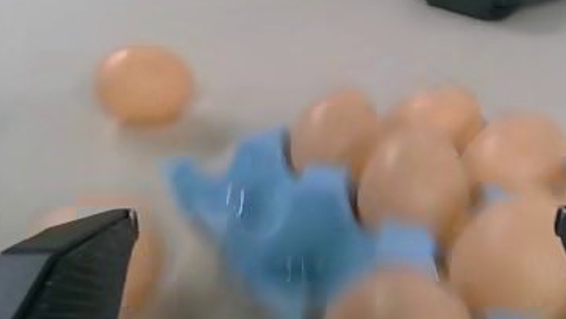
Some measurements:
The physical width of the egg at 144,83 comes out to 2.0 inches.
